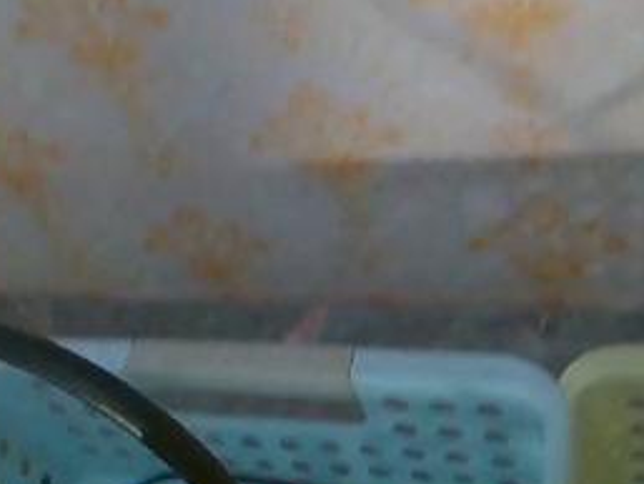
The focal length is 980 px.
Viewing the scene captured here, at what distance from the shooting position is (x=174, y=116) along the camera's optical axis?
0.36 meters

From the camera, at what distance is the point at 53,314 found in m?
0.47

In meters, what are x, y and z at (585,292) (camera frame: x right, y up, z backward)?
(0.104, -0.019, -0.399)

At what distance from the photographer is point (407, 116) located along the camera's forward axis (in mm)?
340

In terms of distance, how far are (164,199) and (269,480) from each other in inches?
4.75

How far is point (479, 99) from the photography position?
328mm

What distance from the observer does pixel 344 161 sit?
366 millimetres

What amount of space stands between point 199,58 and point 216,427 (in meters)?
0.13

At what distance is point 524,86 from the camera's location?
1.050ft

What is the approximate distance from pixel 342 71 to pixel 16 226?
19.2 centimetres

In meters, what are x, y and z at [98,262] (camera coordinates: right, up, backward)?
(-0.104, -0.009, -0.451)

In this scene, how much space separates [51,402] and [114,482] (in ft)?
0.17

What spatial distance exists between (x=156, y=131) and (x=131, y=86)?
2.4cm

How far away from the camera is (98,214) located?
1.384ft

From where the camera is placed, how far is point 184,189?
1.300 feet

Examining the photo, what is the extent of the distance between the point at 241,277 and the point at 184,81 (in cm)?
11.8

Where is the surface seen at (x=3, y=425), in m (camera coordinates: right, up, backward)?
(-0.118, -0.068, -0.359)

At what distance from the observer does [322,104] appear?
1.126 feet
